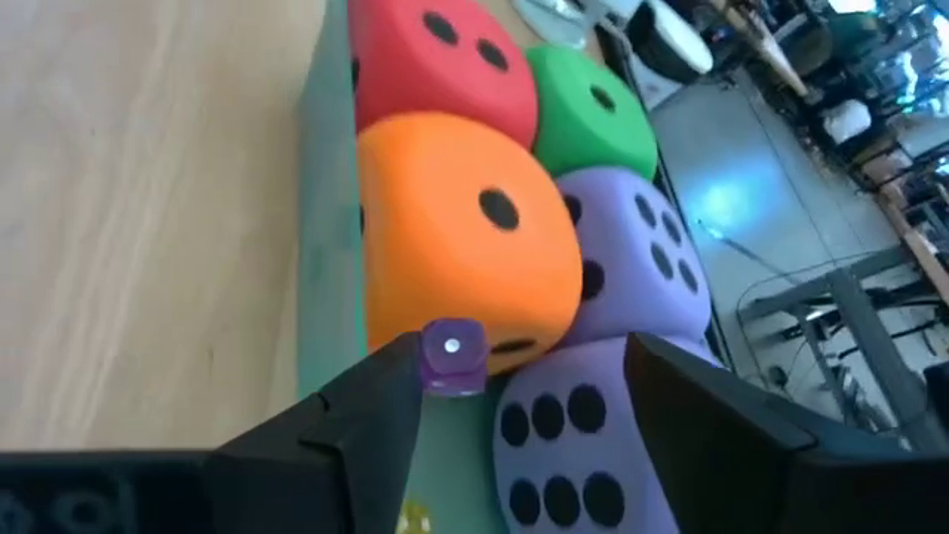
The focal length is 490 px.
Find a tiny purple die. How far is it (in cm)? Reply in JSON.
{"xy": [451, 358], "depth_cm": 10.3}
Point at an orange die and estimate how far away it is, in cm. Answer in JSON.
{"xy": [467, 223], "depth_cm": 15.3}
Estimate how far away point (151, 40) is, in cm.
20.6
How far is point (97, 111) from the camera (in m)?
0.18
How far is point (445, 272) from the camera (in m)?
0.14
